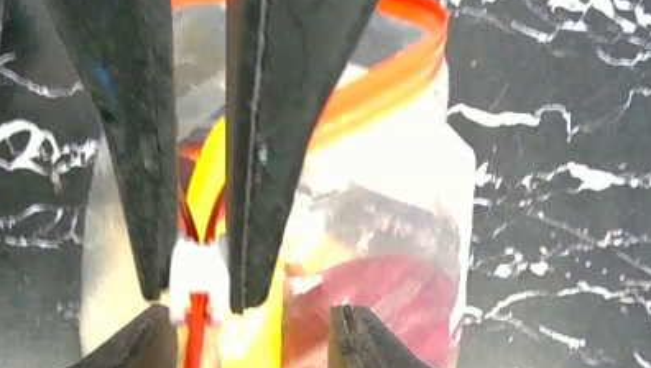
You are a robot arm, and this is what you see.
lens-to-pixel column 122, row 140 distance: 0.090 m
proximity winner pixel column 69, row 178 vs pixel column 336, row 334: Pixel column 336, row 334
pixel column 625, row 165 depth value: 0.439 m
